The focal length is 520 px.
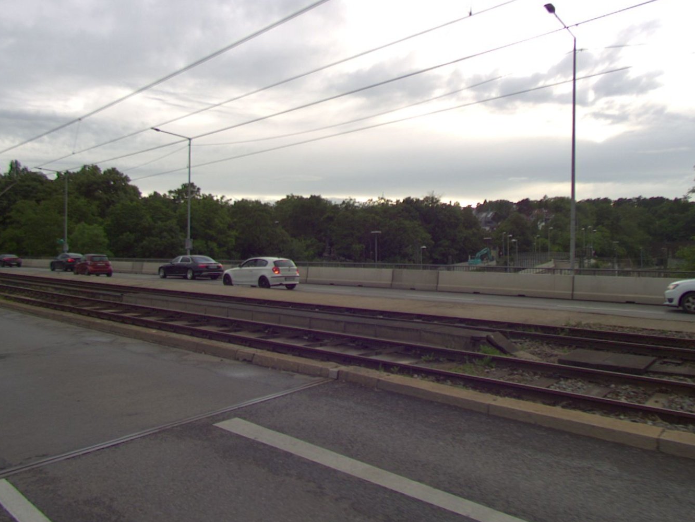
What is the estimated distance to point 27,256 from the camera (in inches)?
2980

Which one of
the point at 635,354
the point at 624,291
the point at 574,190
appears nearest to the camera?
the point at 635,354

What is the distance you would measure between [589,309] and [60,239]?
226ft

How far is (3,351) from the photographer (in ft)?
28.9

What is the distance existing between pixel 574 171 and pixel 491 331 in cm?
1287

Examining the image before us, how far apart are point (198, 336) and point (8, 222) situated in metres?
84.7

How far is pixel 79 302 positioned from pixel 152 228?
5698 centimetres

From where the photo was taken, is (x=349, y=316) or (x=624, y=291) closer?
(x=349, y=316)

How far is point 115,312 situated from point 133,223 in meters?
63.1

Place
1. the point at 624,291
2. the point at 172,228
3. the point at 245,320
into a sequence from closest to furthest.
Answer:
the point at 245,320 < the point at 624,291 < the point at 172,228

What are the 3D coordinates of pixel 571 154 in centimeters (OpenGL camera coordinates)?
(939, 436, -2161)

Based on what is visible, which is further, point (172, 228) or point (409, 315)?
point (172, 228)

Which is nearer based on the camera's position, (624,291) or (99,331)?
(99,331)

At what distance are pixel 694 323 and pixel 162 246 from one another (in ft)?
225

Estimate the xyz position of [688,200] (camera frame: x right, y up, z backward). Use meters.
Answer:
(13.97, 2.42, -21.08)

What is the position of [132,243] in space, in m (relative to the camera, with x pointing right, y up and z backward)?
(-30.34, 2.48, -73.96)

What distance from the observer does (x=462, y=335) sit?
34.8 ft

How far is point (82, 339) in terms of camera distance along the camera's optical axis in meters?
10.3

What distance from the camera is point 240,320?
42.1ft

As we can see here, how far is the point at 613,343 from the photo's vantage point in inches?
397

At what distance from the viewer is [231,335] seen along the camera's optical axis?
11553mm

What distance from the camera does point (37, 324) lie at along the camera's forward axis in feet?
41.3

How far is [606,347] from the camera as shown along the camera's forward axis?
28.6 ft
